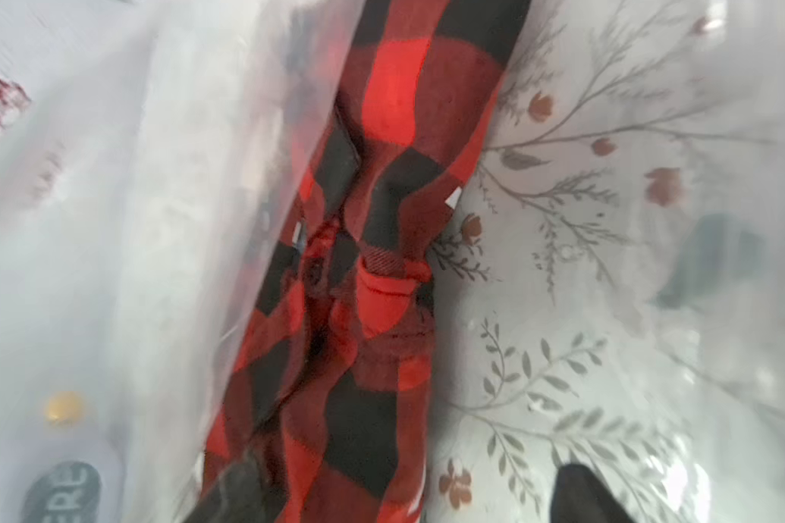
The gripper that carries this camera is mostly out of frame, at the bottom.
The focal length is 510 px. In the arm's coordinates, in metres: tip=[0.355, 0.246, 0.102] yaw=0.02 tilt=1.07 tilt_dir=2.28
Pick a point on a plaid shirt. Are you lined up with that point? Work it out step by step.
Plaid shirt: at (324, 406)
Spot straight below the gripper: (638, 448)
Error right in the image ≈ -0.102 m
Error up in the image ≈ 0.006 m
Image right, in the arm's axes = (cos(yaw), sin(yaw)) = (cos(0.02), sin(0.02)) = (1.000, 0.020)
Image up, in the arm's axes = (-sin(yaw), cos(yaw)) = (-0.020, 1.000)
Move = error right × image right + error up × image up = -0.102 × (1.000, 0.020) + 0.006 × (-0.020, 1.000) = (-0.102, 0.004) m
New position = tip + move = (0.355, 0.246) + (-0.102, 0.004) = (0.253, 0.250) m
Distance to move = √((-0.102)² + 0.004²) = 0.102 m
Lined up (within 0.02 m)? 0.102 ≥ 0.02, so no
